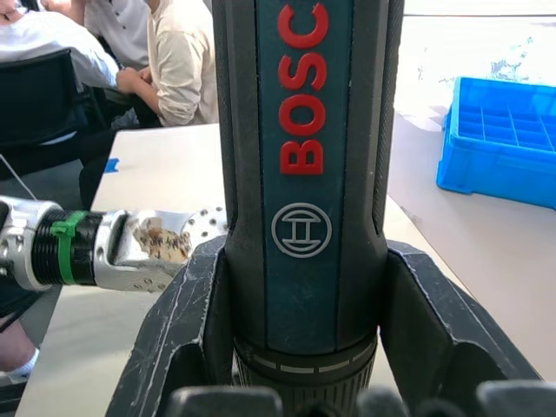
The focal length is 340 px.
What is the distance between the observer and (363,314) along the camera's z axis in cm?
7.7

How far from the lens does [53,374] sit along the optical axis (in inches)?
10.03

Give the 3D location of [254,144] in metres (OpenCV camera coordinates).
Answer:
(-0.005, -0.012, 0.065)

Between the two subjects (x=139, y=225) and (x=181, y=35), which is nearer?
(x=139, y=225)

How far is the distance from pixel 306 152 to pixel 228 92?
0.74 inches

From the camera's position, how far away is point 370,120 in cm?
6.2

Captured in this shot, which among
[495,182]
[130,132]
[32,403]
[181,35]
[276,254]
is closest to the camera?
[276,254]

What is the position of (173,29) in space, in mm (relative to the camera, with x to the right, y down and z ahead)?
(-286, -470, 898)

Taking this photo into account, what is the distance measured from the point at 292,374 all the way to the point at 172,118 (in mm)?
1042

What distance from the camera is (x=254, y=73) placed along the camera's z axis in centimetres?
6.1

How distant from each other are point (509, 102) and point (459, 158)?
0.786ft

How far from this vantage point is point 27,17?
966 mm

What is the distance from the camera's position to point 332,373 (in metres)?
0.079

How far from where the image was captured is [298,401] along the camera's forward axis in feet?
0.265

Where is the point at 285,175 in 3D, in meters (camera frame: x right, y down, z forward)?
(0.001, -0.006, 0.066)

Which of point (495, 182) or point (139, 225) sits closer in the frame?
point (139, 225)

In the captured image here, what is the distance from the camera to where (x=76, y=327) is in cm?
28.8

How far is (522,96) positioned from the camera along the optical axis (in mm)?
563

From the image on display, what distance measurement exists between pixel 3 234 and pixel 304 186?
262 millimetres

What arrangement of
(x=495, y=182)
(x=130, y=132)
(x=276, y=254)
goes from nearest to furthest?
(x=276, y=254), (x=495, y=182), (x=130, y=132)

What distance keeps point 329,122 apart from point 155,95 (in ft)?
3.837

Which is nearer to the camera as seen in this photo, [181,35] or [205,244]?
[205,244]

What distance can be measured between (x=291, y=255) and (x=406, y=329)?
28 mm
